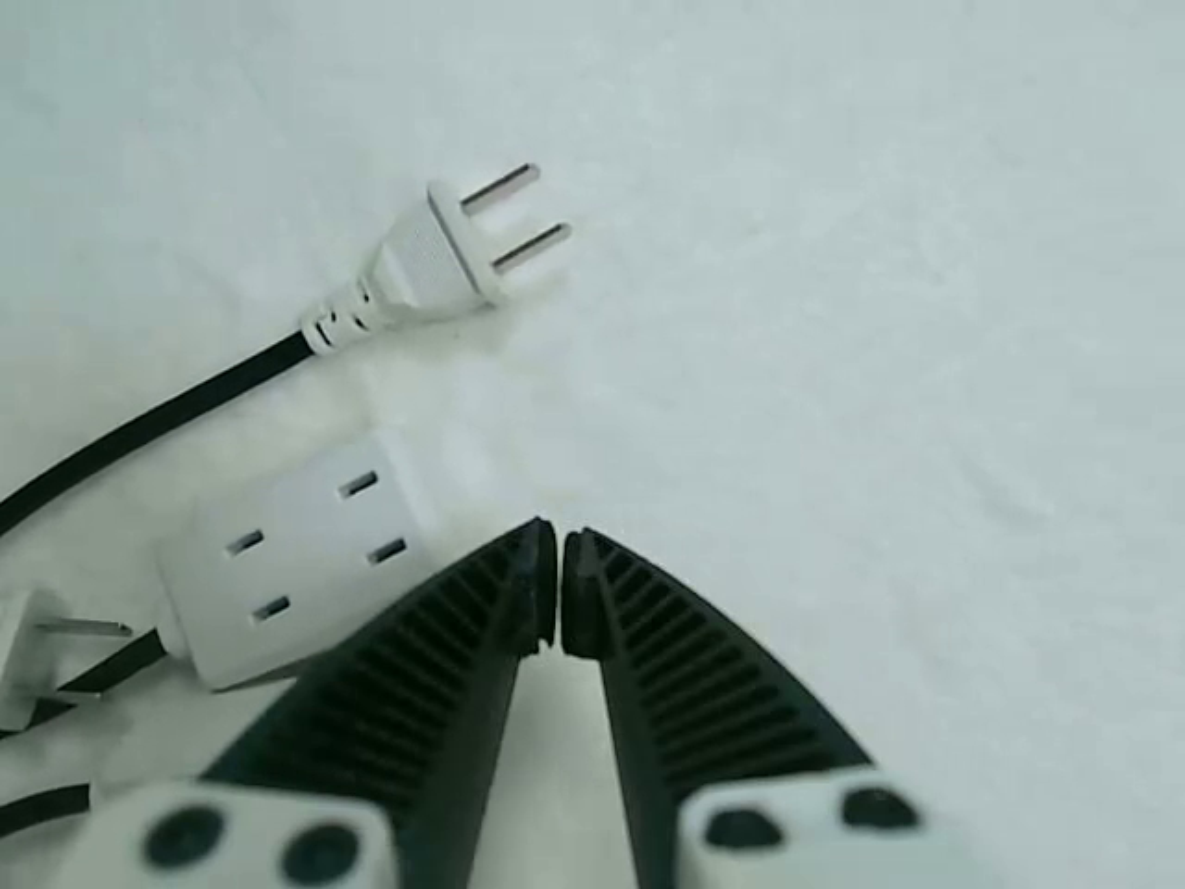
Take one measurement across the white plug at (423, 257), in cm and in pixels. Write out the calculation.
True span ≈ 2.1 cm
Edge pixels: (393, 227), (477, 309)
Span in pixels = √((477 − 393)² + (309 − 227)²) = 117 px
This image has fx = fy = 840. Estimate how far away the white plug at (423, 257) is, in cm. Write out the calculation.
Depth = focal length × true span / span in pixels = 840 × 2.1 / 117 = 15.1 cm
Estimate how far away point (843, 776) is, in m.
0.081
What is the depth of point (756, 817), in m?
0.076
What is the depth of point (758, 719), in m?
0.091
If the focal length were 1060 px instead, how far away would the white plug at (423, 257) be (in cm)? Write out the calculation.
Depth = focal length × true span / span in pixels = 1060 × 2.1 / 117 = 19.0 cm
